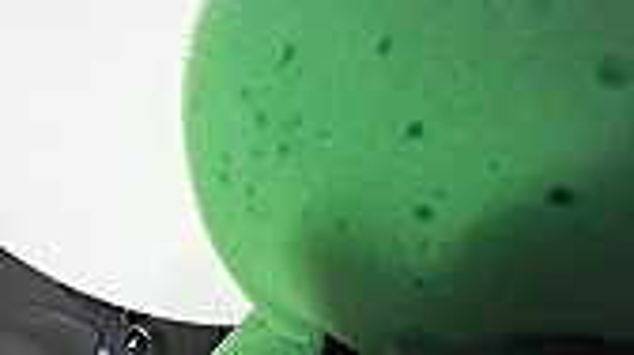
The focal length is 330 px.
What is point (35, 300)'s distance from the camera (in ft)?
2.866

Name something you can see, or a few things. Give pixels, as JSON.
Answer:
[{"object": "white lid", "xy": [96, 160]}]

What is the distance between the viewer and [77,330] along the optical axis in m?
0.843

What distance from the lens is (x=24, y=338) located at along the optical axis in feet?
2.501

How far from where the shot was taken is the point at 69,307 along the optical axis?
0.893 m

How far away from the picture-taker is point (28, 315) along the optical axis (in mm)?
827
